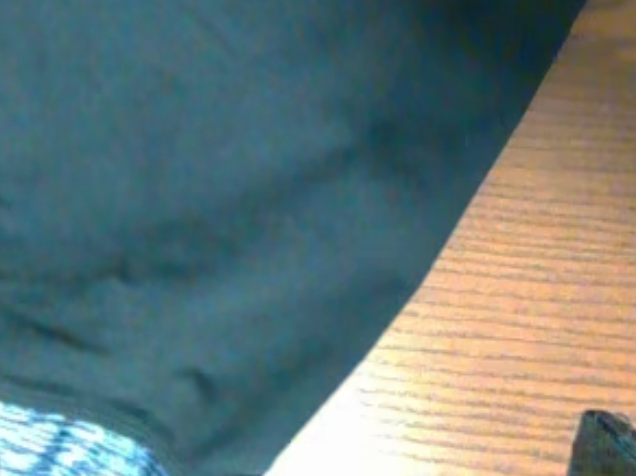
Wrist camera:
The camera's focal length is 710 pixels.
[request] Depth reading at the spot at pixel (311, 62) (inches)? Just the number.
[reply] 9.4
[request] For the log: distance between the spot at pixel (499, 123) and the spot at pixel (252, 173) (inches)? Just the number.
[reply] 3.3
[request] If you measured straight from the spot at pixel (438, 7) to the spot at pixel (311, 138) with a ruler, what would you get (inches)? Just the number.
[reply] 2.4
